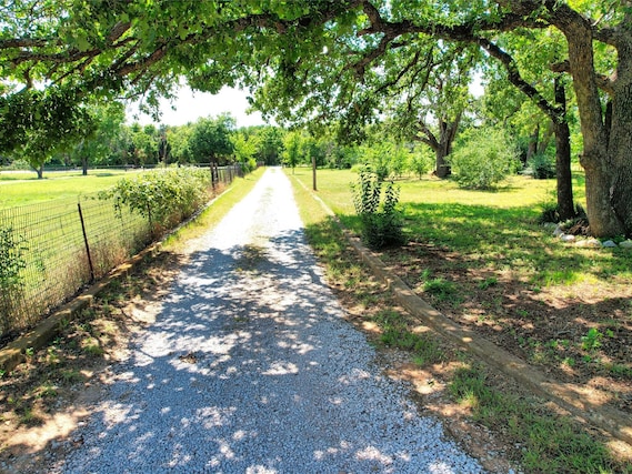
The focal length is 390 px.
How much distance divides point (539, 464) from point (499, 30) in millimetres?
6421

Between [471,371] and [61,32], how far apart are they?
14.7 ft

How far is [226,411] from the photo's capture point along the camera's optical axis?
116 inches

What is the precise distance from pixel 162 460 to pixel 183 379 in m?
0.99

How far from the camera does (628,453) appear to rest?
234 centimetres

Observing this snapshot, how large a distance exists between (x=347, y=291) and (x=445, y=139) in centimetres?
2534

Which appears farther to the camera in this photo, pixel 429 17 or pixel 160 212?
pixel 160 212

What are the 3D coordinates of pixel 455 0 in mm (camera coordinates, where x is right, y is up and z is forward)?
(1861, 3149, 5233)

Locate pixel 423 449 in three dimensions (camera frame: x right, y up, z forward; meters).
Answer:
(0.69, -1.36, 2.53)

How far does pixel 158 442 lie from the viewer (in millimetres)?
2636

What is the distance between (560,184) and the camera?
868 cm

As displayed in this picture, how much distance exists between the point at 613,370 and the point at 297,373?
2.59m

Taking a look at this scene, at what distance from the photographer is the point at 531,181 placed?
23.6 m

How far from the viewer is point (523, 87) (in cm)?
825

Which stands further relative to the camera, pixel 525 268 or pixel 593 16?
pixel 593 16

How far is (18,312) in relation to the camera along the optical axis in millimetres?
4179

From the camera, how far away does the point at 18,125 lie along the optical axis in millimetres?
3948

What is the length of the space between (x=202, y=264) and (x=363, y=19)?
5.58 metres

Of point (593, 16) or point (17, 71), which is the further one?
point (593, 16)

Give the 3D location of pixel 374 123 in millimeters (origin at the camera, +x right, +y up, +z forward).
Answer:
(1680, 3242, 11232)

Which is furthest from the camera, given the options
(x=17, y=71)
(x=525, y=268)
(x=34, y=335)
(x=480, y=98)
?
(x=480, y=98)

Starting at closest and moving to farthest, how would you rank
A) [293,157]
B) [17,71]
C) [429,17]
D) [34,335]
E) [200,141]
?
[34,335] → [17,71] → [429,17] → [200,141] → [293,157]

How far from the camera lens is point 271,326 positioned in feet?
14.9
